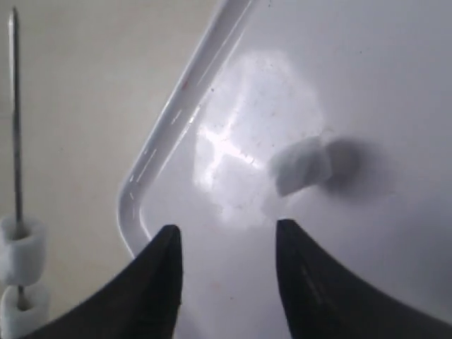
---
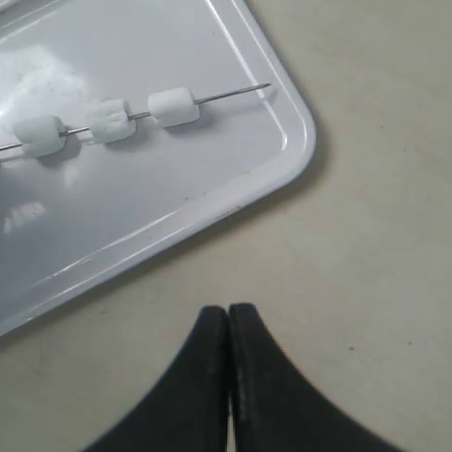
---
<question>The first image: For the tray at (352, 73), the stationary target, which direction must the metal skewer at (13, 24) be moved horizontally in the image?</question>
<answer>right</answer>
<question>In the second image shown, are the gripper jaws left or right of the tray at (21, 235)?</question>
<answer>right</answer>
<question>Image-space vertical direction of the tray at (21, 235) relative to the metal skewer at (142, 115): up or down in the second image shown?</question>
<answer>down</answer>
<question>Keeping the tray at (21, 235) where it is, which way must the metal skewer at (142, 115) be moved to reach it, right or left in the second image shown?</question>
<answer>left</answer>
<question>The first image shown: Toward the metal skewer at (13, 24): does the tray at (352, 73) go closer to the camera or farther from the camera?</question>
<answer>farther</answer>
